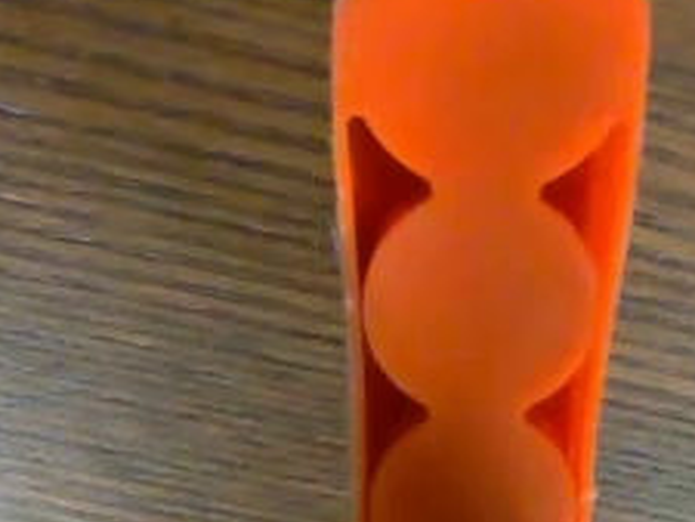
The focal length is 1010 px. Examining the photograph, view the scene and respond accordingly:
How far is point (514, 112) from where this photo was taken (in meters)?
0.059

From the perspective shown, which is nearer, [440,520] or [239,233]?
[440,520]

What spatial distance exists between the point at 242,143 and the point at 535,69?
0.106 ft

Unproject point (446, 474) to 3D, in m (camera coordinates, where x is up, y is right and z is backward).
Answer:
(-0.014, 0.007, -0.065)

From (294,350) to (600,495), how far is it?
0.100ft

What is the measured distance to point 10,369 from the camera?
9.0 centimetres

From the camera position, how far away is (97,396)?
90mm

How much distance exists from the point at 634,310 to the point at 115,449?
47 millimetres

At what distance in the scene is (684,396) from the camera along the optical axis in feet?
0.280

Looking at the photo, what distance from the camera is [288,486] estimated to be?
0.090m

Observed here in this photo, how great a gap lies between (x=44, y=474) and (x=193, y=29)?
0.041 m

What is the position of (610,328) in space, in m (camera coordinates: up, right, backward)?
(-0.006, 0.022, -0.083)

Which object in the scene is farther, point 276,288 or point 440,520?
point 276,288

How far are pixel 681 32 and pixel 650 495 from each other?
0.040m

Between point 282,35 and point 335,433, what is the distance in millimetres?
34

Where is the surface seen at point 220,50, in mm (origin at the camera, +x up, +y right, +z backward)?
(16, -10, -83)

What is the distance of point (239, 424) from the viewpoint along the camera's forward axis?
0.292 ft

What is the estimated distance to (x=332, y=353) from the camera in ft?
0.285

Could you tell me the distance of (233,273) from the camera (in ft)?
0.284

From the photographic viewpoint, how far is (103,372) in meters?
0.089

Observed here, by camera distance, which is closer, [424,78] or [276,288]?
[424,78]
